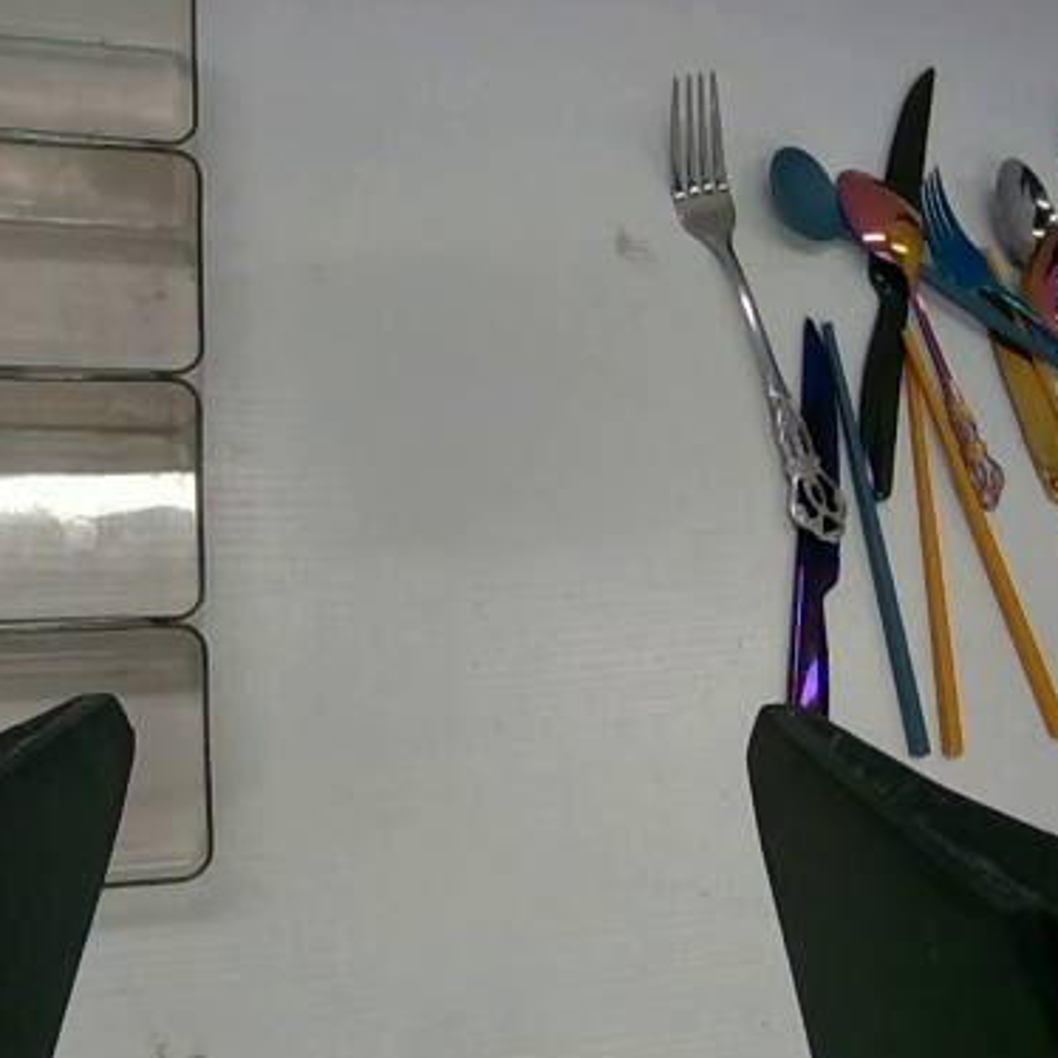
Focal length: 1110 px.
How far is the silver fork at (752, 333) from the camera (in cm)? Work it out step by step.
True span ~ 20.8 cm
Edge pixels: (675, 80), (815, 537)
Apparent span = sqrt((815 - 675)**2 + (537 - 80)**2) = 478 px
Distance = focal length * true span / apparent span = 1110 * 20.8 / 478 = 48.3 cm
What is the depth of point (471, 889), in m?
0.402
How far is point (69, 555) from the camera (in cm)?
38.7
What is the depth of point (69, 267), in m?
0.402
